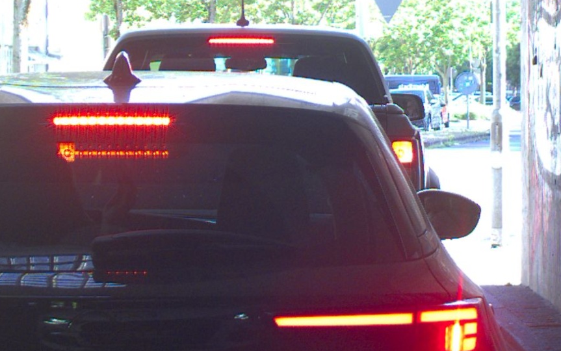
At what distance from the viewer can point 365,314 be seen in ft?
14.8

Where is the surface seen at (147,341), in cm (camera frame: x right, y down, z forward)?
(-26, 32, 430)

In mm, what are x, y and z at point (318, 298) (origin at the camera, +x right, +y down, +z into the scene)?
(76, 243, 4442)

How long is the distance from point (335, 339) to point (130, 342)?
40cm

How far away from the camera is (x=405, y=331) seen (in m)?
4.36

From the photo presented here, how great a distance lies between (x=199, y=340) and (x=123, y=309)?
26 centimetres

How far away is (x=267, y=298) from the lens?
4.45 metres

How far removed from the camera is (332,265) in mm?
4543

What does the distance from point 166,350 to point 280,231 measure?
441mm

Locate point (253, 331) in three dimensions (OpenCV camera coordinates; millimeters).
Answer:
(-51, 297, 4272)

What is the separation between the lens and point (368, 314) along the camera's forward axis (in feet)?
14.5

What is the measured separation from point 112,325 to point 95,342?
0.06 metres

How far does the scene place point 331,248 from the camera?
4520mm

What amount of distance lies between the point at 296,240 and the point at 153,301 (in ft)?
1.12

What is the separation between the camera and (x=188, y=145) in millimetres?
4708

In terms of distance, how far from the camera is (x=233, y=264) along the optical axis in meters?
4.41

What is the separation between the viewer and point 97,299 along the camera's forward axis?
437 centimetres
